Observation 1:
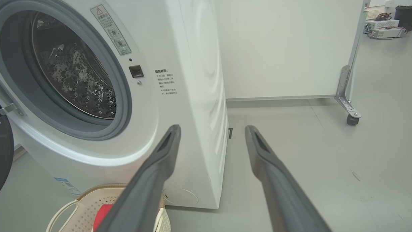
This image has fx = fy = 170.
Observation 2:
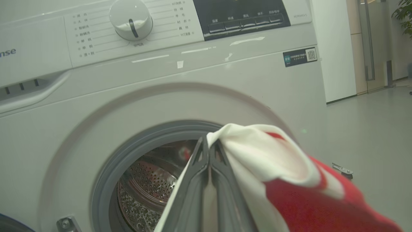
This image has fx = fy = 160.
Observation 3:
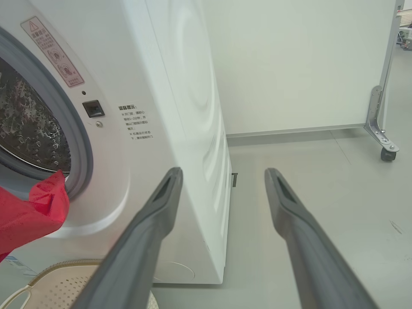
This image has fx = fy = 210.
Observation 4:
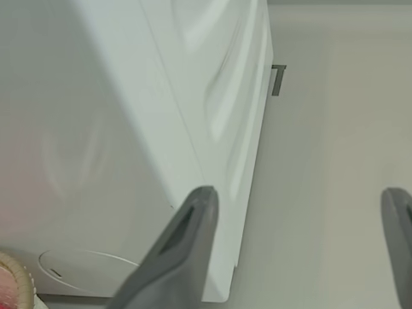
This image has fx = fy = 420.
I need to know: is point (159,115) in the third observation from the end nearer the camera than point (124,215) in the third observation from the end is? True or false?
True.
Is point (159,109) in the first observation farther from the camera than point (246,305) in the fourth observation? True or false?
False.
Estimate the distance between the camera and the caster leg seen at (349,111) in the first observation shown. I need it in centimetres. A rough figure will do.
77 cm.
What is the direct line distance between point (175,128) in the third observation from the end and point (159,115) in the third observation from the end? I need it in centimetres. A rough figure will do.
3 cm.
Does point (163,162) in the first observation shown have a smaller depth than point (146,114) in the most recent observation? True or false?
True.
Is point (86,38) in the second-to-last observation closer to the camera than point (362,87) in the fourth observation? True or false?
True.
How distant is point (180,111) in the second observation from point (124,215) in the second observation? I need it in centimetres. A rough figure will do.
26 cm.
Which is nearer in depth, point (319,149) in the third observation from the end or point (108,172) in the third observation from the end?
Point (108,172) in the third observation from the end.
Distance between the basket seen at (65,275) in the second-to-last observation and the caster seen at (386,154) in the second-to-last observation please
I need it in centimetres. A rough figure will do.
107 cm.
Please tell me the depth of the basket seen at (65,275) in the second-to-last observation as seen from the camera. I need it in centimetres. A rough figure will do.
48 cm.
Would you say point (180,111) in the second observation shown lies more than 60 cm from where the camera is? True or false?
False.
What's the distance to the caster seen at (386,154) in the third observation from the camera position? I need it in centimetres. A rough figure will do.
74 cm.
